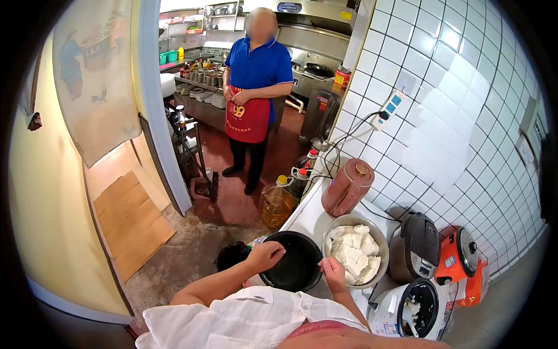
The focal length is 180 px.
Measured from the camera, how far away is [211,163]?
1.891 metres

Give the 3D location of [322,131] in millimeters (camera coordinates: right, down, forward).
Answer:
(490, -551, 2028)

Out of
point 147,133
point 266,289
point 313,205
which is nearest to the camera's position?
point 266,289

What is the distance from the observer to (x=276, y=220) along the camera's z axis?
143.5 centimetres

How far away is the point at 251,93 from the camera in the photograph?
3.375 feet

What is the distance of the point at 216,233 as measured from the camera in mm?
1373

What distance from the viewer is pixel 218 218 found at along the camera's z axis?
1.460m

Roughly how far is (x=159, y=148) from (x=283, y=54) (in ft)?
3.267

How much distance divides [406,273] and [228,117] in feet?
4.606

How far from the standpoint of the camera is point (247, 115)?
46.99 inches

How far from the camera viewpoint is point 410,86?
476mm

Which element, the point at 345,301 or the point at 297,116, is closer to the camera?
the point at 345,301

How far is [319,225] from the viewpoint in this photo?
2.374 ft

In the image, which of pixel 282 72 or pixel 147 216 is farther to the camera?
pixel 147 216

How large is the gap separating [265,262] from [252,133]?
105.0 centimetres

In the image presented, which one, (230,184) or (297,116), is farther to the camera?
(297,116)

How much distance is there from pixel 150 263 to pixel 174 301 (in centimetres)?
131.5

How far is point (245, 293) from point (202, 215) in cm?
133.8

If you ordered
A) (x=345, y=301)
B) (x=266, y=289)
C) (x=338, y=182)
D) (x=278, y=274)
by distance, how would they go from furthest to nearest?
(x=338, y=182), (x=278, y=274), (x=345, y=301), (x=266, y=289)

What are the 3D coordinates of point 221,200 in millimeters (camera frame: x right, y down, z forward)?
(-556, 211, 1611)

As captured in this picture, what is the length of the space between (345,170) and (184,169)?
1.357 m

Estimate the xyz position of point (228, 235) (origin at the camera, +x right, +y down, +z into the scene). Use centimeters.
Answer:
(-43.1, 47.2, 138.2)

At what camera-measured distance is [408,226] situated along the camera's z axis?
0.574m
